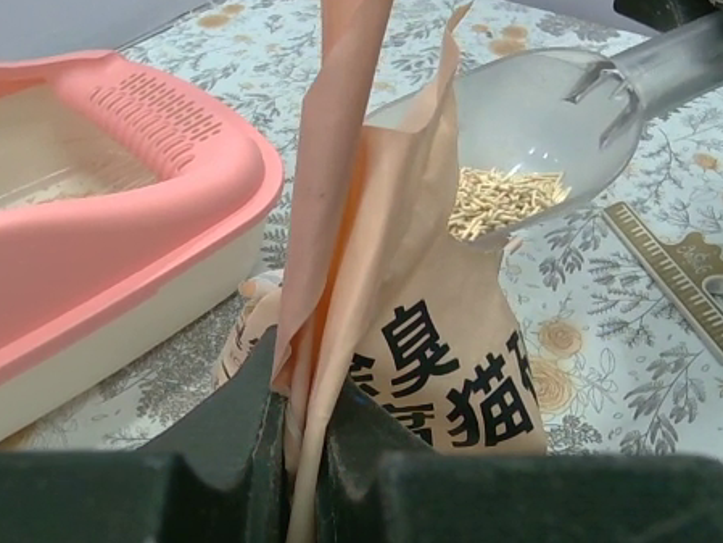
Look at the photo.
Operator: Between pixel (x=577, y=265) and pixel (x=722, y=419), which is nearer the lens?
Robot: pixel (x=722, y=419)
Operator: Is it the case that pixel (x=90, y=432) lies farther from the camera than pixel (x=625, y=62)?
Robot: yes
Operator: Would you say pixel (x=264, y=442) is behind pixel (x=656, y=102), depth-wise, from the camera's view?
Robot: no
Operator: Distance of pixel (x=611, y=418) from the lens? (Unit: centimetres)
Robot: 37.8 centimeters
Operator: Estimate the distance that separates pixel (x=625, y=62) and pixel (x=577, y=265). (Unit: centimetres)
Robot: 25.4 centimeters
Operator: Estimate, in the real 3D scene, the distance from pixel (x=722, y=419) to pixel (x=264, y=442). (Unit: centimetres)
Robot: 37.0 centimeters
